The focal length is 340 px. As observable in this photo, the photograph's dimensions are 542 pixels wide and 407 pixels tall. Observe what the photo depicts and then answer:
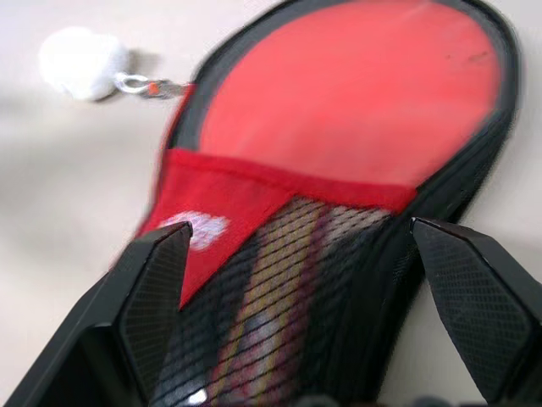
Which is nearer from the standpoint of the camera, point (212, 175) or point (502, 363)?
point (502, 363)

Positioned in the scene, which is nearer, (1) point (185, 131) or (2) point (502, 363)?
(2) point (502, 363)

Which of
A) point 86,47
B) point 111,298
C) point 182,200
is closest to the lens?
point 111,298

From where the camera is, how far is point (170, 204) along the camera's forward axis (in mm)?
164

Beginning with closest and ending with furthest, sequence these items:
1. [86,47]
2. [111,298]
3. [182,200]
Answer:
1. [111,298]
2. [182,200]
3. [86,47]

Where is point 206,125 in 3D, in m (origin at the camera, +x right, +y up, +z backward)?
(-0.035, 0.046, -0.194)

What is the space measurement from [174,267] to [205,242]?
56 mm

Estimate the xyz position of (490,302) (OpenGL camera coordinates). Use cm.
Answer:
(4.5, -2.0, -6.7)

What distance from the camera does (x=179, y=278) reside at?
0.294ft

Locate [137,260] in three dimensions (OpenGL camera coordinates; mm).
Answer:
(-27, -12, -70)

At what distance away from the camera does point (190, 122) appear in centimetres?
20.0

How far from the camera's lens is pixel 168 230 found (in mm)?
90

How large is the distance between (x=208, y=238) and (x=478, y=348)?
10.1 centimetres

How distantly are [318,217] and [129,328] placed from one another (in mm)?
89

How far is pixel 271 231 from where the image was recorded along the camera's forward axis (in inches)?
5.42

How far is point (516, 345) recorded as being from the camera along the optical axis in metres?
0.061

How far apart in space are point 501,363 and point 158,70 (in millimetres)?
262

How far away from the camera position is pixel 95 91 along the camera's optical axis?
241mm

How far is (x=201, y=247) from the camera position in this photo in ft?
0.462

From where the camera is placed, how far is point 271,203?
0.145 meters

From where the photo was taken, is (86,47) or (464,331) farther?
(86,47)

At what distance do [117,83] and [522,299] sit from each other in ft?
0.869

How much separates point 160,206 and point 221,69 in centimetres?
10.3
